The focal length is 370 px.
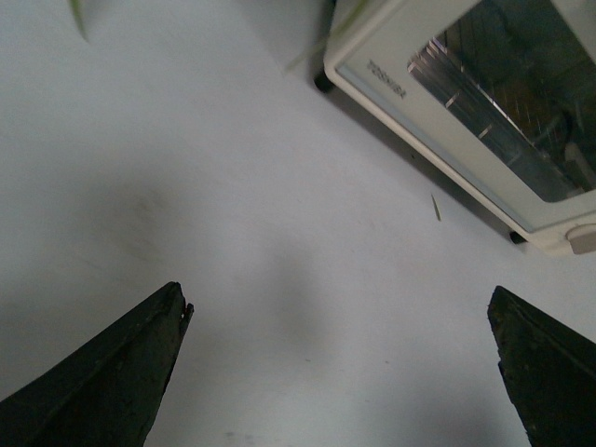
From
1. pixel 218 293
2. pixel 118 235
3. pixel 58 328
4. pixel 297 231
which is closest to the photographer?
pixel 58 328

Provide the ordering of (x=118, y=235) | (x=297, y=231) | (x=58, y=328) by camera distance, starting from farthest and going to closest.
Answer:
(x=297, y=231) > (x=118, y=235) > (x=58, y=328)

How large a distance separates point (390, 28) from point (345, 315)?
187 millimetres

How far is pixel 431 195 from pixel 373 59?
0.159 meters

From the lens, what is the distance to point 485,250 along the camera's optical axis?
397mm

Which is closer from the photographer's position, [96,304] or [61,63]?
[96,304]

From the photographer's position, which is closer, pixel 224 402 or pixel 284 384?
pixel 224 402

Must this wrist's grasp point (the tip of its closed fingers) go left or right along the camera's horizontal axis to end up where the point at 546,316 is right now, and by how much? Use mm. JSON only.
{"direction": "right", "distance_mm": 47}

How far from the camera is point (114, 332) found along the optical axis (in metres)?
0.076

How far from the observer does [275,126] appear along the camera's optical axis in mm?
263

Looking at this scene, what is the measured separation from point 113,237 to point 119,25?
13.1cm

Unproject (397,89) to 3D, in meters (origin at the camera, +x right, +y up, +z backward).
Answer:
(0.073, 0.102, -0.272)

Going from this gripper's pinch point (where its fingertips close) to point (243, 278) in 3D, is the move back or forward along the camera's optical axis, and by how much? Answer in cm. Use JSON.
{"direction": "forward", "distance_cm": 9.9}

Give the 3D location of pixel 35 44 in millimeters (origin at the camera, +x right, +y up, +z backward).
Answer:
(-126, 89, -178)

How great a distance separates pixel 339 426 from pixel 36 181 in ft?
0.634

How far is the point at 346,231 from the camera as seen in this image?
26.7cm

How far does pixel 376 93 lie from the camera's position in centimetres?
27.7

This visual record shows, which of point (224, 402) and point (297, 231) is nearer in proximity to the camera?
point (224, 402)

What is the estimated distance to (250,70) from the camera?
0.887 ft

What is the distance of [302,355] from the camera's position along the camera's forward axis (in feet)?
0.680

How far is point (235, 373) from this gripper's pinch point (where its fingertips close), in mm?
102

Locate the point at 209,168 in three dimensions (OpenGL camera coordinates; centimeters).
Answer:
(-5.0, 3.5, -21.4)

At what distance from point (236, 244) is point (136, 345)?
0.132 m

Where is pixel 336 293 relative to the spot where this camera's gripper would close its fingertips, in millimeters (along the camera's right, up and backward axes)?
(15, -23, -137)

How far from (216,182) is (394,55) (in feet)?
0.492

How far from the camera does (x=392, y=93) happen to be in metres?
0.275

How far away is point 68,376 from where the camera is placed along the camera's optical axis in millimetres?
65
